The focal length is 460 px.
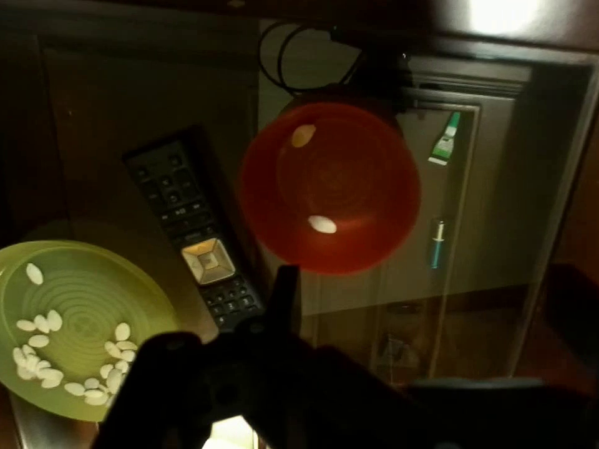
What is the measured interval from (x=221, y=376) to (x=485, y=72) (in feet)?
0.927

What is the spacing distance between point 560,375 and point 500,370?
50mm

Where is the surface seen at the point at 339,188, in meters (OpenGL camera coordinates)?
(0.030, 0.027, -0.339)

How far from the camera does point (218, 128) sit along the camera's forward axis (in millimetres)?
349

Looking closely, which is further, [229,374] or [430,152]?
[430,152]

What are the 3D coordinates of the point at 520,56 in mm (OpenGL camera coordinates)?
(146, 112, -293)

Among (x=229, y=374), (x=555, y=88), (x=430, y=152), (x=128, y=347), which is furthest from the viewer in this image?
(x=128, y=347)

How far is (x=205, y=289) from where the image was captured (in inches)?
14.42

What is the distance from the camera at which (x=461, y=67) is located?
1.016 ft

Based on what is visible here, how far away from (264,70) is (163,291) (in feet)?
0.681

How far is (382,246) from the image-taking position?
1.065 ft

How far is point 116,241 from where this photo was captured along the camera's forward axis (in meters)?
0.402

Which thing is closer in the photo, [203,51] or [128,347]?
[203,51]

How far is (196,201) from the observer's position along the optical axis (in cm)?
33.7

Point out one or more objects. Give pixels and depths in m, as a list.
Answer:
- yellow plate (88, 290): 0.409 m
- orange bowl (337, 181): 0.337 m
- black remote (190, 224): 0.344 m

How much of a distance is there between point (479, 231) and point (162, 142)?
0.256m

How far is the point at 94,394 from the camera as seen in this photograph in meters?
0.446

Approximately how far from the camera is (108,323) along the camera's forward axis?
42.1cm
